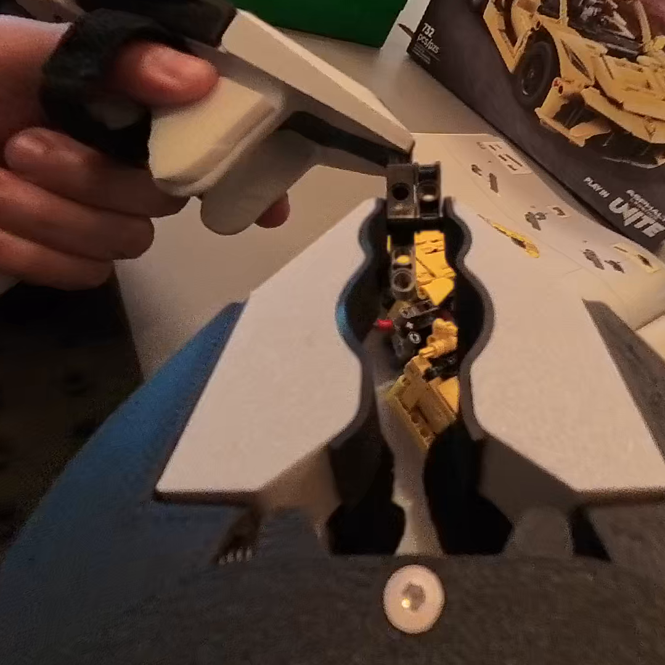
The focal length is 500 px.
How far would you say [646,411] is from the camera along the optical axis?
6.9 cm

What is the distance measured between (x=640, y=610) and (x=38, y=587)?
0.063 m

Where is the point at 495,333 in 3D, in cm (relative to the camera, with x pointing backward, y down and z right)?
(-8.5, 0.0, 2.9)

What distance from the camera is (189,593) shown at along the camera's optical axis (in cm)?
5.8

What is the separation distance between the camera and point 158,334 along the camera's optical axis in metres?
0.250

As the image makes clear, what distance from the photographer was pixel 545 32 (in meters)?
0.445

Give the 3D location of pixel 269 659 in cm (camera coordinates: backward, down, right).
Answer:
(-5.3, 2.9, -0.5)

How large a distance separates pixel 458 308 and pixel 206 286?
19.0 centimetres

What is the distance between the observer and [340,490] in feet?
0.255

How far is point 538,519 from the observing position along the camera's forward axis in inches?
2.36

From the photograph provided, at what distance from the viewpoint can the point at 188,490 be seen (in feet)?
0.236

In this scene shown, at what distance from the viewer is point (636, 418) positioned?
6.8cm

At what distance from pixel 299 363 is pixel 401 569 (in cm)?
3.8

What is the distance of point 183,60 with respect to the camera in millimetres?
146

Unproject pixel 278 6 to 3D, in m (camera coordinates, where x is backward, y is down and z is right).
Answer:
(-0.478, -0.334, -0.053)
